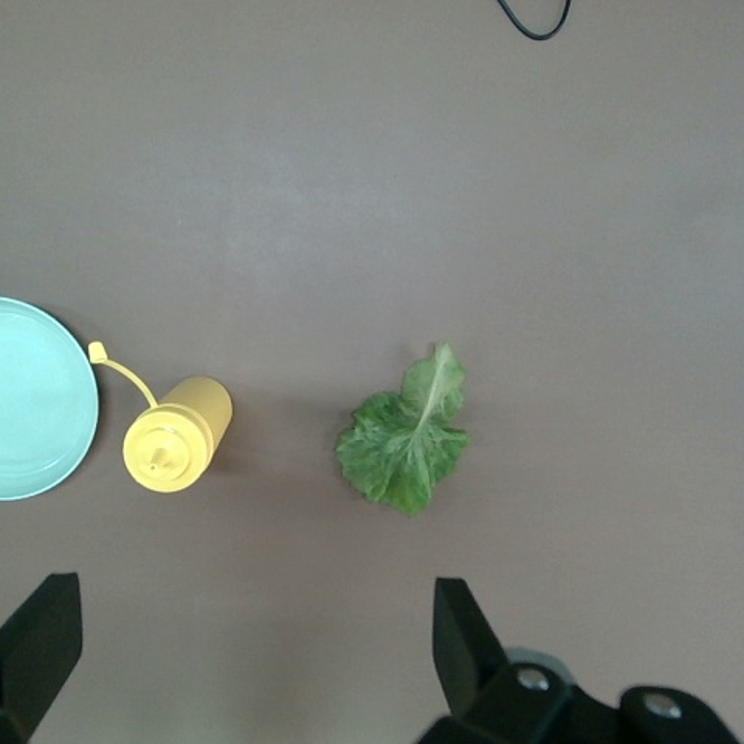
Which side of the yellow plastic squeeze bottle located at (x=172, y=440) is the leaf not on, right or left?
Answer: left
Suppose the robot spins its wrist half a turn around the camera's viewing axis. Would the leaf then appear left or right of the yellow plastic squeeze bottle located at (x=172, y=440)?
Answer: left
